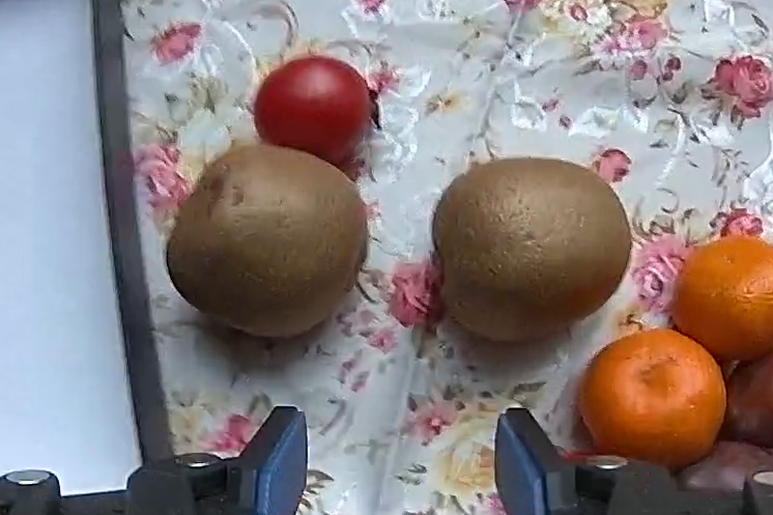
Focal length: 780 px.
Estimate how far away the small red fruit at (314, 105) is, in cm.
23.2
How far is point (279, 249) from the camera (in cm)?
19.8
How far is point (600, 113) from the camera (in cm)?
25.3
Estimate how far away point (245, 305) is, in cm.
20.2
